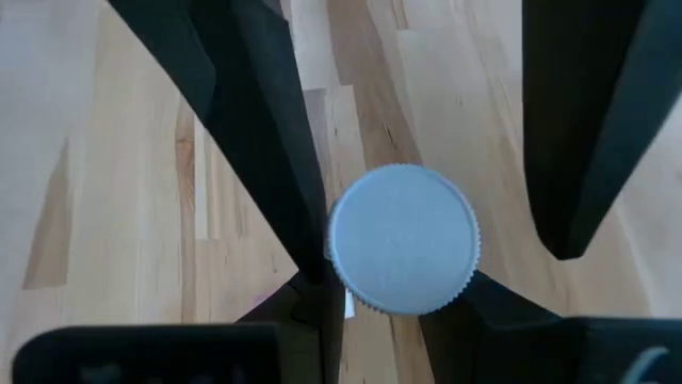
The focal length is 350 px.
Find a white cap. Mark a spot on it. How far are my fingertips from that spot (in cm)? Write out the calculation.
Where the fingertips would meet: at (380, 251), depth ≈ 10.9 cm
White cap: at (403, 243), depth ≈ 5.9 cm
Ahead = object depth - fingertip depth = 5.9 - 10.9 = -5.0 cm
Right of the fingertips ≈ -0.1 cm
Down from the fingertips ≈ -1.0 cm
Distance = √(ahead² + right² + down²) = √((-5.0)² + (-0.1)² + (-1.0)²) = 5.1 cm
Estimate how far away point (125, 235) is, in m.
0.254
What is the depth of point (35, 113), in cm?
28.4
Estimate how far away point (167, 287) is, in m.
0.243
